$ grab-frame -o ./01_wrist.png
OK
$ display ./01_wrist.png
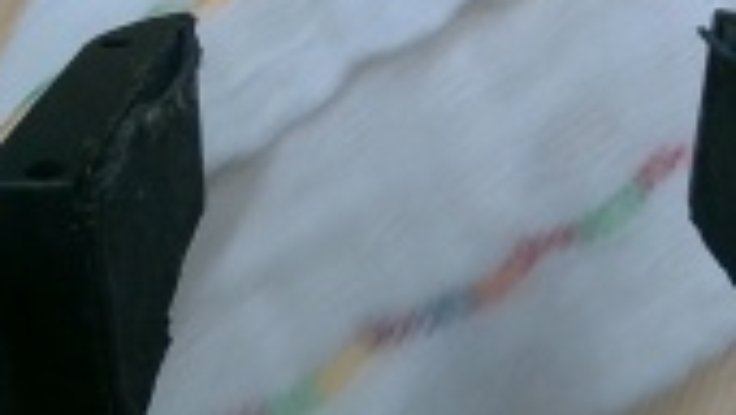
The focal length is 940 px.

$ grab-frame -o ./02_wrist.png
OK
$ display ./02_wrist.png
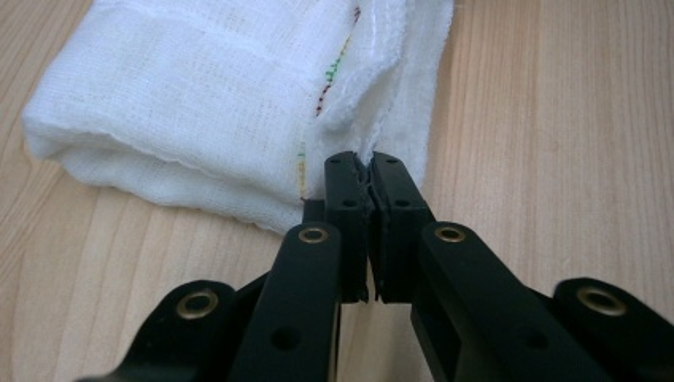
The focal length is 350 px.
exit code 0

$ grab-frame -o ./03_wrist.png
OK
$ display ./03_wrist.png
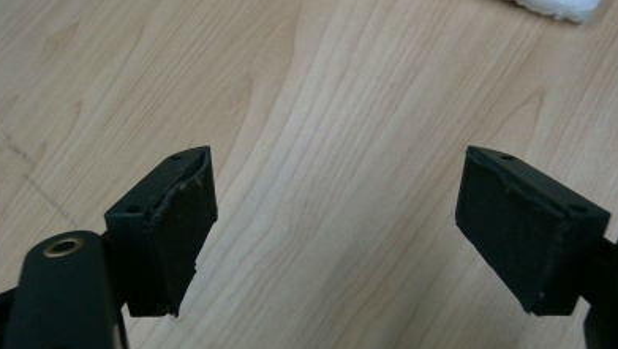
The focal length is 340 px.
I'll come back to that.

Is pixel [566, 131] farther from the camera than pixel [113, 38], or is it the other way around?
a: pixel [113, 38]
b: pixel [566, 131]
a
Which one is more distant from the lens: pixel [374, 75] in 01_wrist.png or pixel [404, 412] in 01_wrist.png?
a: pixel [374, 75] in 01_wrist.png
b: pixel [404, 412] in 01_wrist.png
a
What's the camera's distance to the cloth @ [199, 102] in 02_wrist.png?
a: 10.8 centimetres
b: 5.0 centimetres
a
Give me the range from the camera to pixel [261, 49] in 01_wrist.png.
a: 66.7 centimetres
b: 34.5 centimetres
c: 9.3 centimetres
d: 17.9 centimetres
d
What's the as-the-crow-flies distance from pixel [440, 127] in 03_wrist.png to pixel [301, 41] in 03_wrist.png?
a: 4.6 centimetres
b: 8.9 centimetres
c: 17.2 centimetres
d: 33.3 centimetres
b
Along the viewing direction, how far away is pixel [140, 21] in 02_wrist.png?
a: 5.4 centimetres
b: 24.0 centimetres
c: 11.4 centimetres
c
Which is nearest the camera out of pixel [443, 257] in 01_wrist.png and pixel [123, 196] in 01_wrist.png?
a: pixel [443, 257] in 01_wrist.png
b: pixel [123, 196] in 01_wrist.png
b
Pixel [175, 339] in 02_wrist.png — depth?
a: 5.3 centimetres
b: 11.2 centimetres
a
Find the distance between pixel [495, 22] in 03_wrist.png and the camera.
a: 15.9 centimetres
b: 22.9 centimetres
a
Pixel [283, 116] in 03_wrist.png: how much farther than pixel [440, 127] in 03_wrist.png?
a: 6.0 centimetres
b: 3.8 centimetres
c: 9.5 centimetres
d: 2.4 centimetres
d
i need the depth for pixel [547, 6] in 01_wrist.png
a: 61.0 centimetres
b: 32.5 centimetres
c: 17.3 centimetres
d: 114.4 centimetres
c
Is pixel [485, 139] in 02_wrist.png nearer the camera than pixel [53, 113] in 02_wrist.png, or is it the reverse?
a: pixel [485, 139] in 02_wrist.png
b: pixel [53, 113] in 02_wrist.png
b
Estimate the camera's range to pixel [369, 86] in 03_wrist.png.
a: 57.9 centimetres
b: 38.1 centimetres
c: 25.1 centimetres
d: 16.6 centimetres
d
